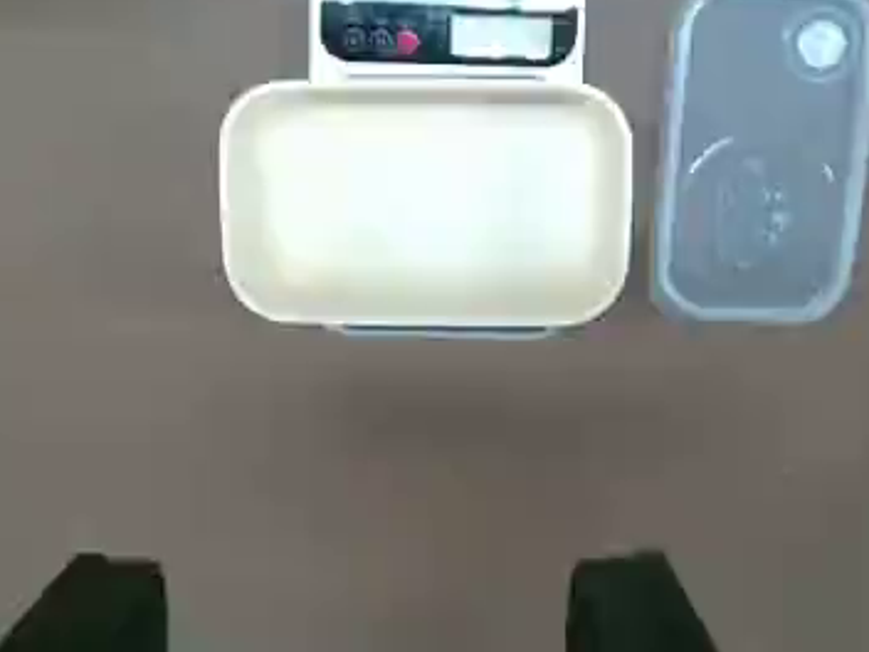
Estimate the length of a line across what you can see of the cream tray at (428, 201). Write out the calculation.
Actual size ≈ 19.9 cm
Edges: (223, 204), (630, 204)
Apparent size = 630 - 223 = 407 px
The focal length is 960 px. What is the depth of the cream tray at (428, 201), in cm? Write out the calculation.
Depth = focal length · actual size / apparent size = 960 · 19.9 / 407 = 46.9 cm
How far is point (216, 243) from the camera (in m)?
0.564
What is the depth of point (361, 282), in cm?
52.3
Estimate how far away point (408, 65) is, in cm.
52.3
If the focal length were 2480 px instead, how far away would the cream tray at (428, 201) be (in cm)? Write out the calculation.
Depth = focal length · actual size / apparent size = 2480 · 19.9 / 407 = 121.3 cm
